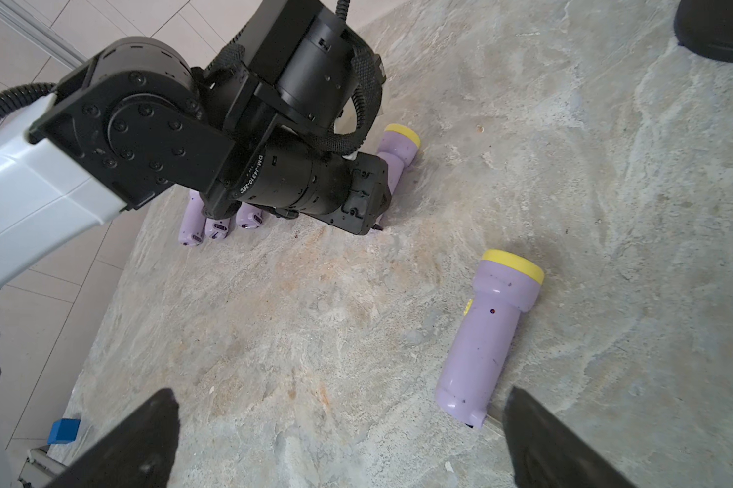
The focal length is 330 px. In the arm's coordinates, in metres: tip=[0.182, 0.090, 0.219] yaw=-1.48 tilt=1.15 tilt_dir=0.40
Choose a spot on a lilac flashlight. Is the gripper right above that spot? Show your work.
Lilac flashlight: at (507, 283)
Going straight down, the gripper lands at: (503, 436)
Error right in the image ≈ 0.033 m
Error up in the image ≈ 0.091 m
Image right, in the arm's axes = (cos(yaw), sin(yaw)) = (cos(-1.48), sin(-1.48)) = (0.091, -0.996)
Image up, in the arm's axes = (-sin(yaw), cos(yaw)) = (0.996, 0.091)
Move = error right × image right + error up × image up = 0.033 × (0.091, -0.996) + 0.091 × (0.996, 0.091) = (0.094, -0.025) m
New position = tip + move = (0.182, 0.090) + (0.094, -0.025) = (0.276, 0.065) m
Length of the move = √(0.094² + (-0.025)²) = 0.097 m
Lined up (within 0.02 m)? 0.097 ≥ 0.02, so no
